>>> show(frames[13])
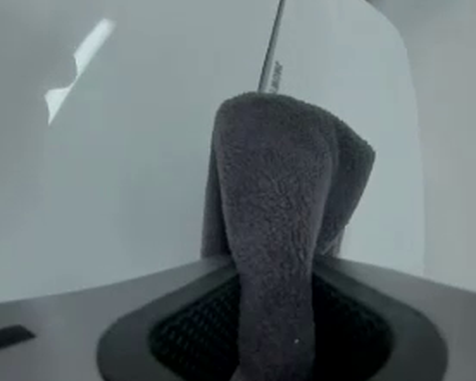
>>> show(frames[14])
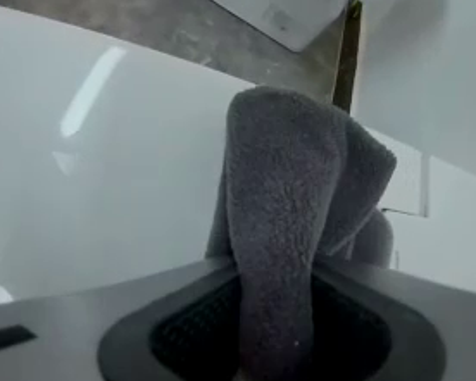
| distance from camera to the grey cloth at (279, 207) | 3.9 inches |
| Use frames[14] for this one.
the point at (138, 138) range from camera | 4.1 inches |
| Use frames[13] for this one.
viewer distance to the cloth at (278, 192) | 3.8 inches |
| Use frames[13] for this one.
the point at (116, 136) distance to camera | 5.0 inches |
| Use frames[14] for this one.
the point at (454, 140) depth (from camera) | 14.2 inches |
